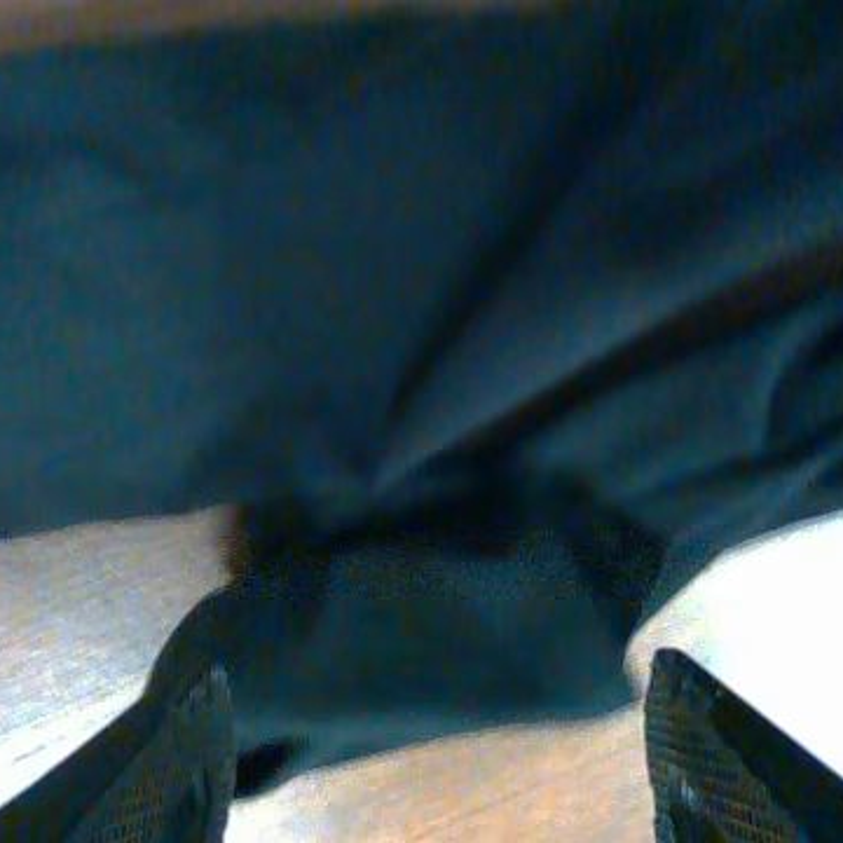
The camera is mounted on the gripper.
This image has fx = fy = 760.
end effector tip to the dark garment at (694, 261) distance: 0.17m.
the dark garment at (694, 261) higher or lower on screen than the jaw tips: Higher.
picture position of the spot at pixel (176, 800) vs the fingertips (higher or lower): Lower.
